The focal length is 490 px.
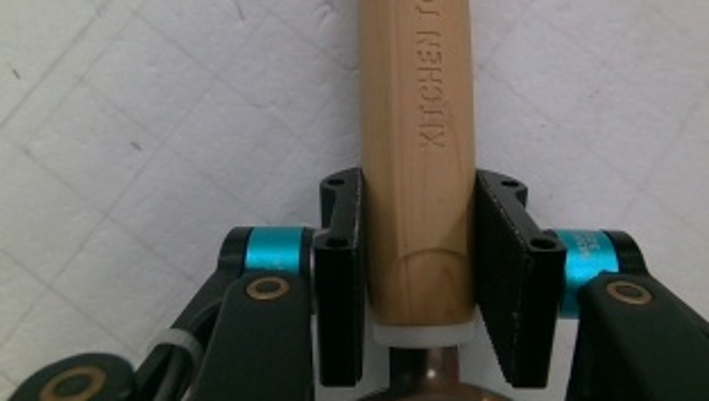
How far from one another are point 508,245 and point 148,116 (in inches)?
3.31

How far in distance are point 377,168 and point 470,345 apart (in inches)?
1.74

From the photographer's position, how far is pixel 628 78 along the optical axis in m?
0.12

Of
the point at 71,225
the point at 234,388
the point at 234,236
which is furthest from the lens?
the point at 71,225

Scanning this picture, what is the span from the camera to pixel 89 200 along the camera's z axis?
11.1cm

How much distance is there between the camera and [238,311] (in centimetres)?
6.2

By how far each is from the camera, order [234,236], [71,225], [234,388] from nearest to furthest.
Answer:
[234,388]
[234,236]
[71,225]

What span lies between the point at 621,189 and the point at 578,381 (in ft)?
0.20

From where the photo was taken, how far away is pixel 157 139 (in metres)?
0.11

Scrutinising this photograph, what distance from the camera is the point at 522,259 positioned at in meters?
0.07

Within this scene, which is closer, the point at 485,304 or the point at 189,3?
the point at 485,304

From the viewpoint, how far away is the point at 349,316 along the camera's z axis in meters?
0.07

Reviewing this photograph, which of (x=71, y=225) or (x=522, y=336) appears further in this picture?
(x=71, y=225)

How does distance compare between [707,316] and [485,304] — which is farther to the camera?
[707,316]

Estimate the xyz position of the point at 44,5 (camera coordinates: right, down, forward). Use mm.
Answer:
(-71, -45, 113)

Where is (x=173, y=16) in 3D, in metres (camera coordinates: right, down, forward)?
(-0.042, -0.042, 0.114)

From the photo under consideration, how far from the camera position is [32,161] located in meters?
0.11

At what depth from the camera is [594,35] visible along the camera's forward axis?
117 millimetres

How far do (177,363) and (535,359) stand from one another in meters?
0.05

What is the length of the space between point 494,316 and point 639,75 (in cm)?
7.8

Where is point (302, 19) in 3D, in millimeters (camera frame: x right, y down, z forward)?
(-12, -43, 115)

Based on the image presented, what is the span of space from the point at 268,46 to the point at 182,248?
5.0 cm

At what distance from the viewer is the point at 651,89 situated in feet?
0.38
